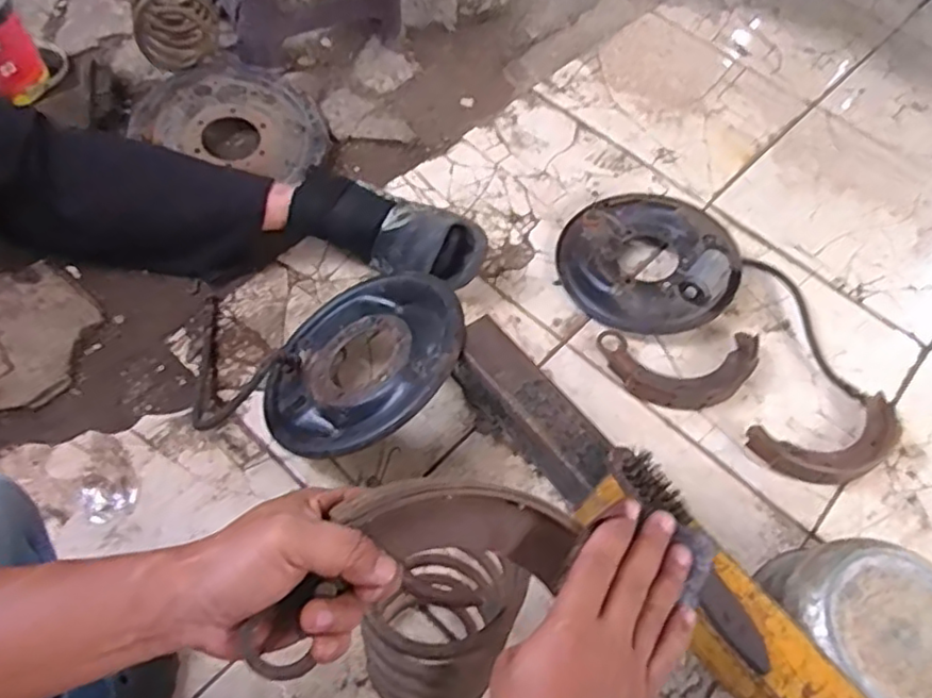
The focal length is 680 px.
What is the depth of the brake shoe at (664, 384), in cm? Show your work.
Edges: (596, 344), (759, 347)
Physical size across the line of sight ≈ 23.4 cm
Apparent size = √((759 - 596)² + (347 - 344)²) = 163 px
Depth = focal length × physical size / apparent size = 680 × 23.4 / 163 = 97.6 cm
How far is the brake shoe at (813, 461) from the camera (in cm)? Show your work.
Edges: (751, 451), (896, 414)
Physical size across the line of sight ≈ 20.2 cm
Apparent size = √((896 - 751)² + (451 - 414)²) = 150 px
Depth = focal length × physical size / apparent size = 680 × 20.2 / 150 = 91.6 cm
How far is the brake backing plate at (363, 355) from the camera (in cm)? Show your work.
Edges: (276, 442), (454, 292)
Physical size across the line of sight ≈ 28.8 cm
Apparent size = √((454 - 276)² + (442 - 292)²) = 233 px
Depth = focal length × physical size / apparent size = 680 × 28.8 / 233 = 84.1 cm
